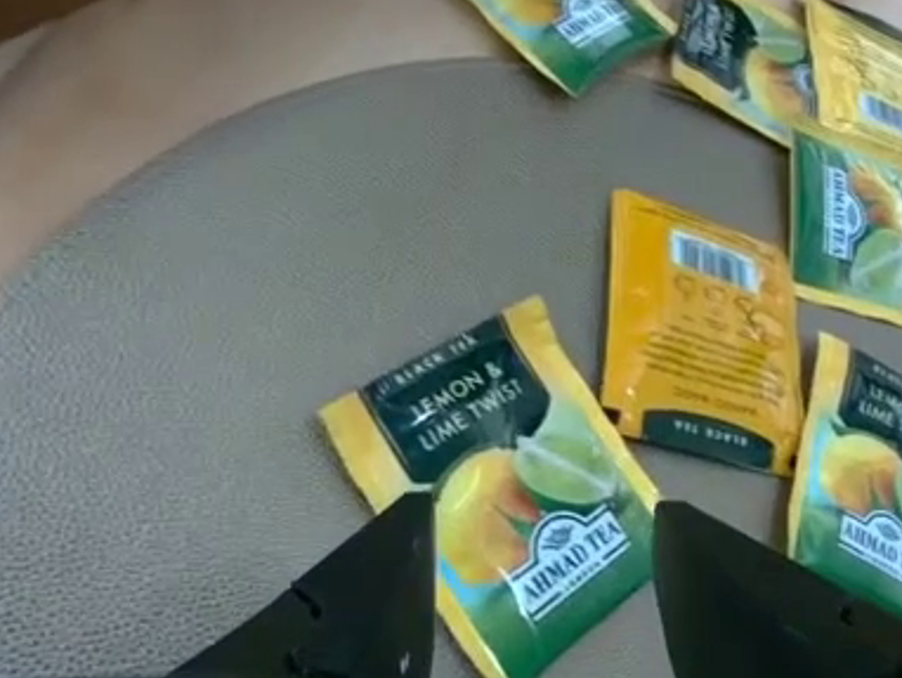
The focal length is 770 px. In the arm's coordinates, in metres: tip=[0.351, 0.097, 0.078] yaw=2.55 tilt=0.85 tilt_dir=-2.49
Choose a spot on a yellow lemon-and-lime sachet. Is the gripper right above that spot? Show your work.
Yellow lemon-and-lime sachet: pixel (499, 490)
Where the gripper would land: (425, 610)
Gap right in the image ≈ 0.015 m
Gap up in the image ≈ 0.027 m
Image right, in the arm's axes = (cos(yaw), sin(yaw)) = (cos(2.55), sin(2.55)) = (-0.830, 0.558)
Image up, in the arm's axes = (-sin(yaw), cos(yaw)) = (-0.558, -0.830)
Move = gap right × image right + gap up × image up = 0.015 × (-0.830, 0.558) + 0.027 × (-0.558, -0.830) = (-0.028, -0.014) m
Goal = tip + move = (0.351, 0.097) + (-0.028, -0.014) = (0.323, 0.083) m
Length of the move = √((-0.028)² + (-0.014)²) = 0.031 m
Lined up (within 0.02 m)? 0.031 ≥ 0.02, so no
